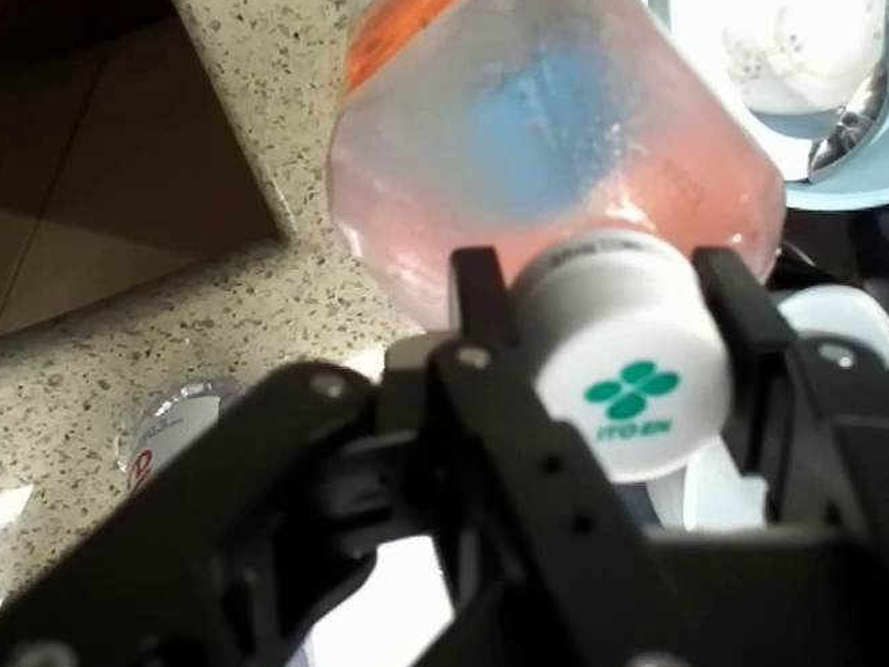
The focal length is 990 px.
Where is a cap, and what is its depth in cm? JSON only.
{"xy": [619, 332], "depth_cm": 13.5}
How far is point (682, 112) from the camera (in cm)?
18.1
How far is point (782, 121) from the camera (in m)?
0.419
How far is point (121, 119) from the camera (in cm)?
85.3
